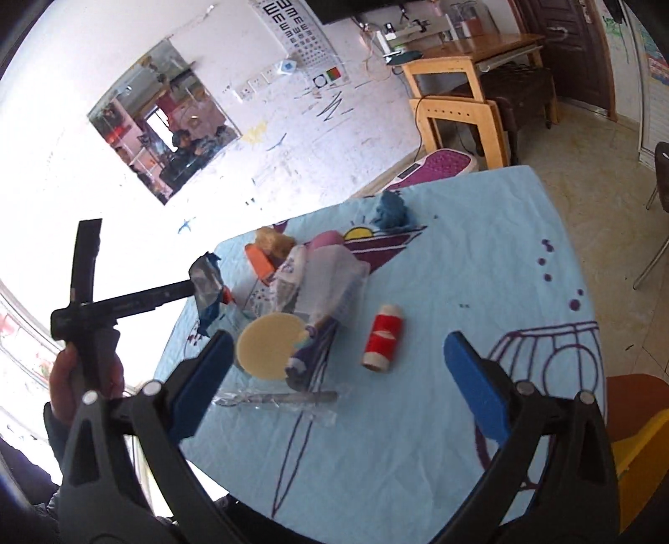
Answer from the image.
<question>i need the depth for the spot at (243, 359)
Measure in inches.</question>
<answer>8.8</answer>
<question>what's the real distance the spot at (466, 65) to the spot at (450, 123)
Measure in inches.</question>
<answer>31.5</answer>
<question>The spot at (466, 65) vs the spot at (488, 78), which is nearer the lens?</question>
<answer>spot at (466, 65)</answer>
